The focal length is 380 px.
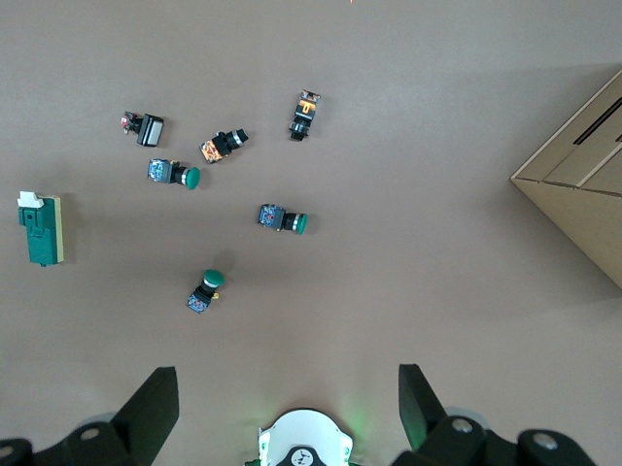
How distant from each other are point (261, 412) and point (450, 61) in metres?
0.729

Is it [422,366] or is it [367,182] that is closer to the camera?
[367,182]

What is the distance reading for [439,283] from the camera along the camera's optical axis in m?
0.677

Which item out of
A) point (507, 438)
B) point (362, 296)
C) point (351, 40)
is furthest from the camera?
point (507, 438)

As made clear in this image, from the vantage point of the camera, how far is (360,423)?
751 millimetres

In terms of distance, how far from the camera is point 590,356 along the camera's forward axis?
0.696 meters

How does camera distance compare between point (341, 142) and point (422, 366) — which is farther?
point (422, 366)

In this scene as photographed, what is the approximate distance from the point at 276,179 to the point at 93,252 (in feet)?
1.216

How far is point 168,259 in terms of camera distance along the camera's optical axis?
0.689m

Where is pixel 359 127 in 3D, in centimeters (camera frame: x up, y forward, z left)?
(17.7, 62.1, -7.6)

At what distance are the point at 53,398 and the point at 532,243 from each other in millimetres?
982

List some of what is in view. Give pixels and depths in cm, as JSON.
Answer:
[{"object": "small dark-green rectangular load switch", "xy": [41, 229], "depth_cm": 64.3}]

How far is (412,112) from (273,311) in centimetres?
42.7

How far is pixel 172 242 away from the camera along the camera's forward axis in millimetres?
681

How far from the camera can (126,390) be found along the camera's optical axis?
0.758 meters

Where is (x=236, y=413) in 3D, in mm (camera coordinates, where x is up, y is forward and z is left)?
(-363, 759, 156)

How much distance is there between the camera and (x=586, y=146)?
50.9 cm

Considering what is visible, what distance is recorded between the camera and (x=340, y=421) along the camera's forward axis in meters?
0.752
